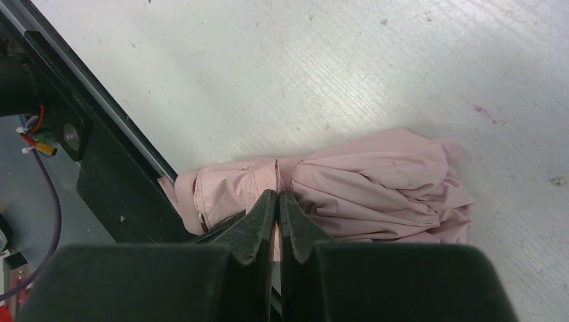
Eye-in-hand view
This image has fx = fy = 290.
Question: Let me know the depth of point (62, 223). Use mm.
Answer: Approximately 426 millimeters.

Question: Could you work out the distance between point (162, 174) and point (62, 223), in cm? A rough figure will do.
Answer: My estimate is 27 centimeters.

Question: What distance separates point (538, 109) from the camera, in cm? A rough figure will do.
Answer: About 12 centimeters from the camera.

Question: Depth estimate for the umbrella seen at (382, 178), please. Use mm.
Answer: The camera is 136 millimeters from the umbrella seen at (382, 178).

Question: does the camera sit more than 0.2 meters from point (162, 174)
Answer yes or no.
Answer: Yes

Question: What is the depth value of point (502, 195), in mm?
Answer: It's 138 millimeters away.

